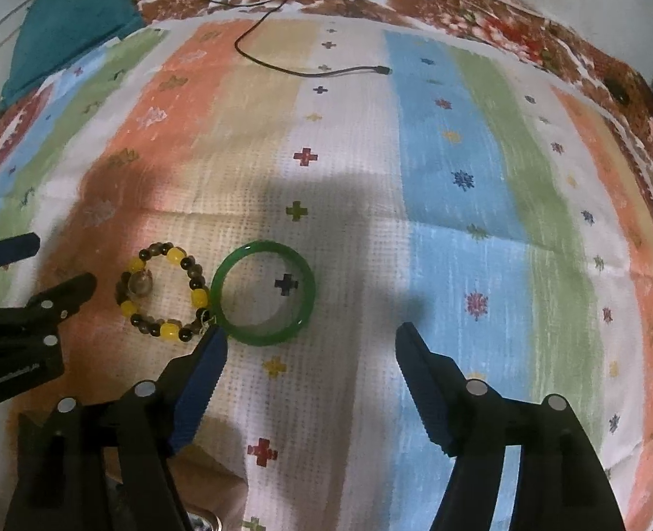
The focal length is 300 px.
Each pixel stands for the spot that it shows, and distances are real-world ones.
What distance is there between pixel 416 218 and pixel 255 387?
0.168m

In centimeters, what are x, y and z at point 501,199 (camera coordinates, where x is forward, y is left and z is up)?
(23.9, -16.4, 6.0)

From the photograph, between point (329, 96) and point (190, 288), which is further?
point (329, 96)

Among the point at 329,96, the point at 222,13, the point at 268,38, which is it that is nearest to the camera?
the point at 329,96

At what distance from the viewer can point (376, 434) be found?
162mm

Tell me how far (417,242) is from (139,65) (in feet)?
1.547

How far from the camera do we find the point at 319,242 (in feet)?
0.697

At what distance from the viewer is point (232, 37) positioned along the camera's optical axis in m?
0.337

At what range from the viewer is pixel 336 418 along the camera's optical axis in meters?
0.166

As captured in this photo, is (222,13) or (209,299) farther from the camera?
(222,13)

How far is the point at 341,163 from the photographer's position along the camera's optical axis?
242mm

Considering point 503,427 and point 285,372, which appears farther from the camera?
point 285,372

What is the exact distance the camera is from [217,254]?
0.682ft

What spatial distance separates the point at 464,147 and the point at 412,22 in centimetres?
36.3

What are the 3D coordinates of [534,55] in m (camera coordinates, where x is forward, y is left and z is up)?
(0.410, -0.468, 0.455)

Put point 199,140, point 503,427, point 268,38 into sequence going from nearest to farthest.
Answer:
point 503,427
point 199,140
point 268,38

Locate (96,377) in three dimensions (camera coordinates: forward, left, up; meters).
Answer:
(0.160, 0.169, -0.085)

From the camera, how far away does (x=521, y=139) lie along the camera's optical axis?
0.286 metres

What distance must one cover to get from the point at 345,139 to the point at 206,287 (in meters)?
0.176

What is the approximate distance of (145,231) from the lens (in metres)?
0.211

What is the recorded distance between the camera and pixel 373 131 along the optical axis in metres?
0.262

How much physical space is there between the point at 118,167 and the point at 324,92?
0.759 feet

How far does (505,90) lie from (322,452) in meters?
0.500
